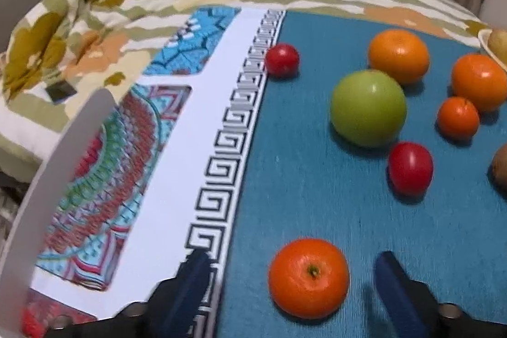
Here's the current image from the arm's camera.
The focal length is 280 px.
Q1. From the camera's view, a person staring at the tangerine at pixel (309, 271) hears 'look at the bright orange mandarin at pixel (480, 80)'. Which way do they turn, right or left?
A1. right

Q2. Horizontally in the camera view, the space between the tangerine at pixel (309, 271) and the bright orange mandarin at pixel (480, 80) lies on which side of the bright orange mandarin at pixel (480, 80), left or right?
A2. left

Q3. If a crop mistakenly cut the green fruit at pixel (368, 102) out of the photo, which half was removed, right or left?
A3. right

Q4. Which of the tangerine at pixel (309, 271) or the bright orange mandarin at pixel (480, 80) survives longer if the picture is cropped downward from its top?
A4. the tangerine

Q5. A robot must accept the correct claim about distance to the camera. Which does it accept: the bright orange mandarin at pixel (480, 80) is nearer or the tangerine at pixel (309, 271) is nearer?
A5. the tangerine is nearer

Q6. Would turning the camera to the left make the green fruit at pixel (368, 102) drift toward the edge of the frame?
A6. yes

